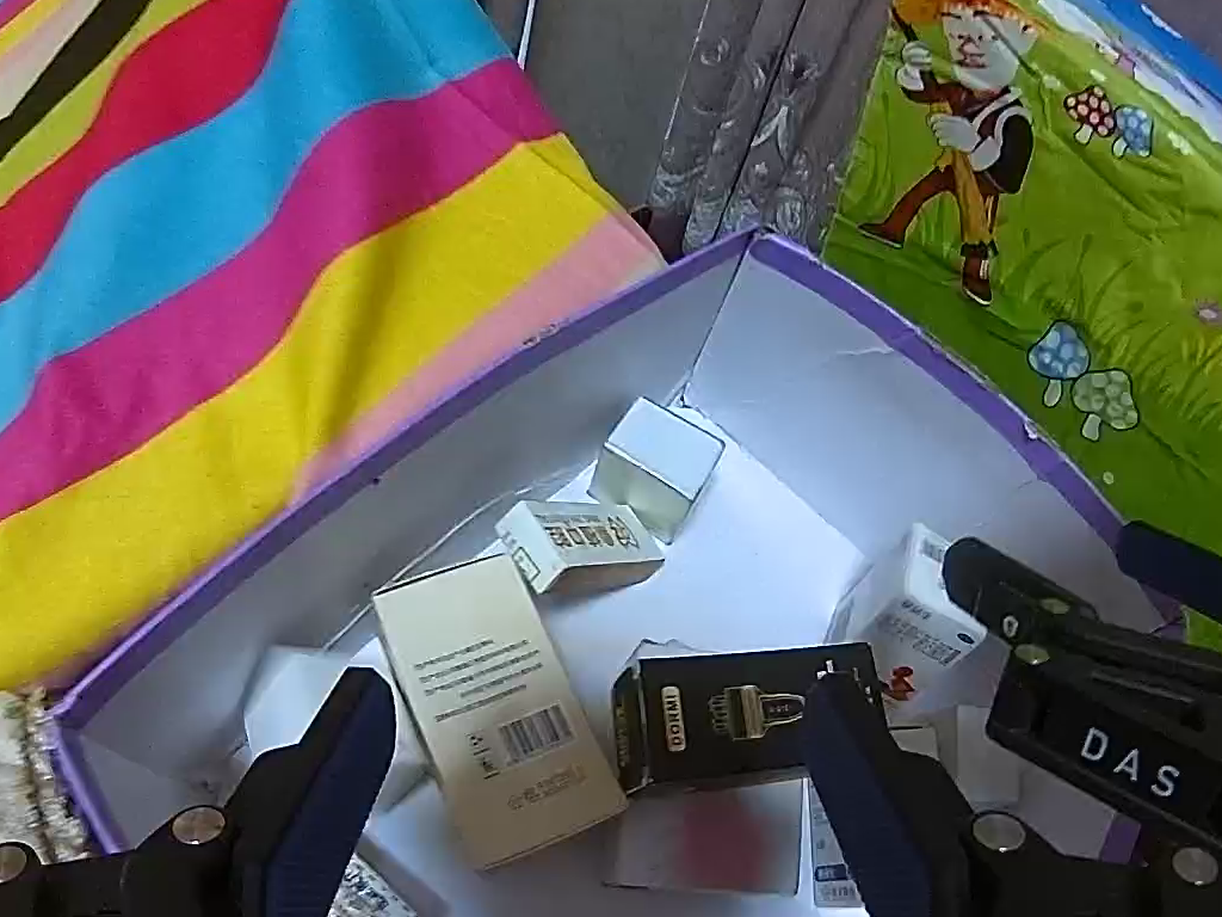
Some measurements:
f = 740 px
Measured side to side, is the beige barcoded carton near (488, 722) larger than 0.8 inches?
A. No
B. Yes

B.

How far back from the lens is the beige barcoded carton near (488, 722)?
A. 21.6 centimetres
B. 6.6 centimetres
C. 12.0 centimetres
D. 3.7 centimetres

A.

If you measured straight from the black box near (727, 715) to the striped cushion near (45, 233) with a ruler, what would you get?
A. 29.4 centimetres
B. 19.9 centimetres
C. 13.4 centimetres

A.

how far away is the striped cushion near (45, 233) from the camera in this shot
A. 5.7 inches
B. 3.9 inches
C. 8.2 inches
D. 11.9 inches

C.

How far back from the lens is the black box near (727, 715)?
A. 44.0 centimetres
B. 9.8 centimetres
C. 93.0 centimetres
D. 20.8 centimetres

D.

